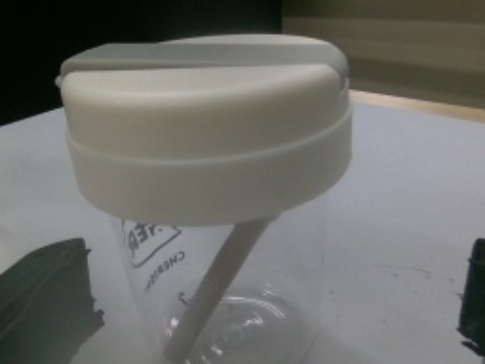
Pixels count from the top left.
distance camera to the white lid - 0.089 m.
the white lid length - 0.071 m.
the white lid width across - 0.037 m.
